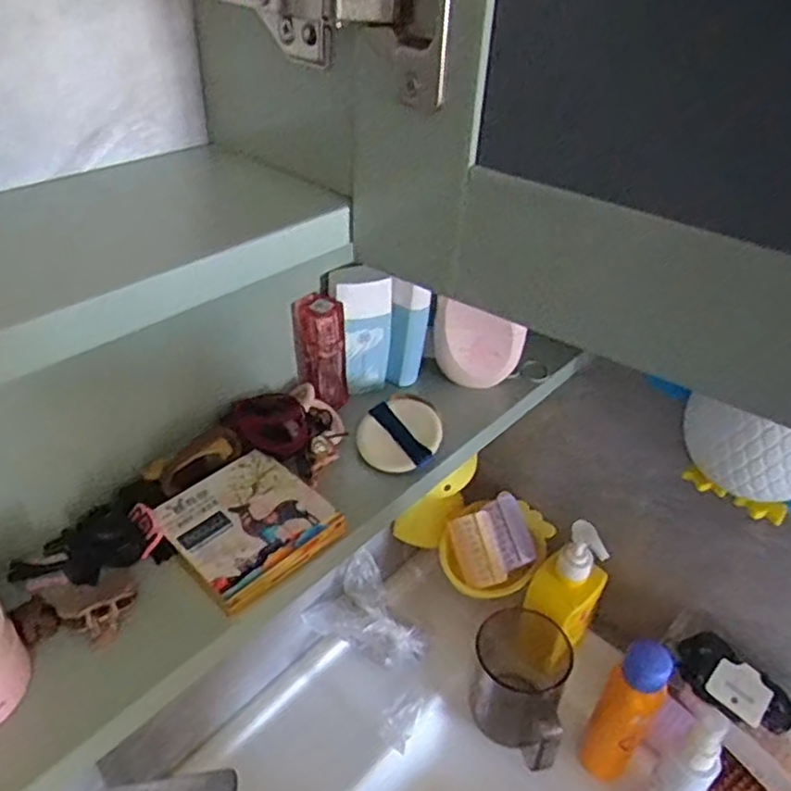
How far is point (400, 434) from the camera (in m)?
0.41
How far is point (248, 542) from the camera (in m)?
0.35
